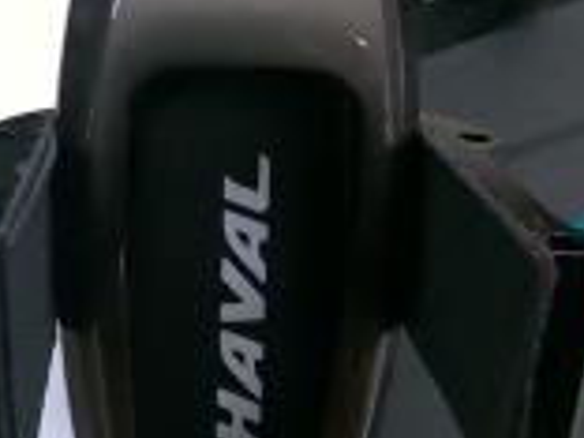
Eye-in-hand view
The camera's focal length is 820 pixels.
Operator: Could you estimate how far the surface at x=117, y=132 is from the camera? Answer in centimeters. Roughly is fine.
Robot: 8 cm
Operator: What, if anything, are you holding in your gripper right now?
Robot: I'm holding a glossy dark car key fob between my gripper's jaws.
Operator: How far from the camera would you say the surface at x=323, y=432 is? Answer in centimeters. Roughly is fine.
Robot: 9 cm
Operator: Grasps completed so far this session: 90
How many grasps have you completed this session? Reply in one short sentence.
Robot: I have completed 90 grasps this session.
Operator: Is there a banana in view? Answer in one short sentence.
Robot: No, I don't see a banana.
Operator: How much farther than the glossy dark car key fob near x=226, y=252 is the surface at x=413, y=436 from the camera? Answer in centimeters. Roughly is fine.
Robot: 12 cm
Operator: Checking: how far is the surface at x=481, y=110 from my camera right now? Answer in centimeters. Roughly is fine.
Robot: 24 cm
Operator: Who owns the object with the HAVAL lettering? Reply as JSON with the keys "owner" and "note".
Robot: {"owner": null, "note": "I can't tell who owns it from the photo."}
